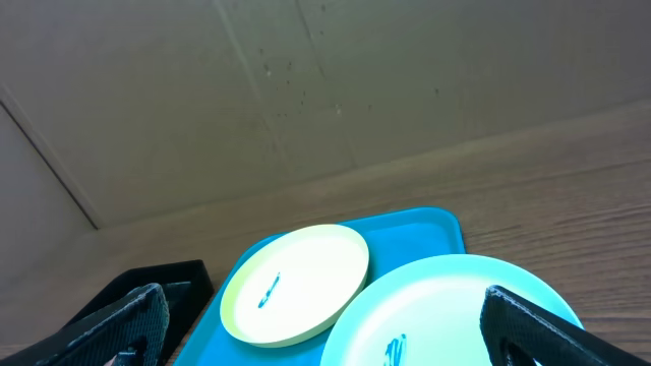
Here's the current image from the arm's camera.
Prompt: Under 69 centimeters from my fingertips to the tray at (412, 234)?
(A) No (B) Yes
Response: (B) Yes

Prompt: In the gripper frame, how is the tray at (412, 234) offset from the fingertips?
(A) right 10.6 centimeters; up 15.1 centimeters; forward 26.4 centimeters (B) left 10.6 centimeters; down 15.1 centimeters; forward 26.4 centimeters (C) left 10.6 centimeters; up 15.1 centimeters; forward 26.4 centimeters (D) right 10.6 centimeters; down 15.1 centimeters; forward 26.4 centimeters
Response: (D) right 10.6 centimeters; down 15.1 centimeters; forward 26.4 centimeters

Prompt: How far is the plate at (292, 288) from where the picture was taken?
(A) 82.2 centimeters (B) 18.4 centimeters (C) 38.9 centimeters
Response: (C) 38.9 centimeters

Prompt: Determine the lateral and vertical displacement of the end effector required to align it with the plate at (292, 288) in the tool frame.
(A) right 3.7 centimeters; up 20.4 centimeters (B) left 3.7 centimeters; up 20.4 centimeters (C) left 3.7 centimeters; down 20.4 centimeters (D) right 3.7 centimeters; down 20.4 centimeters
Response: (C) left 3.7 centimeters; down 20.4 centimeters

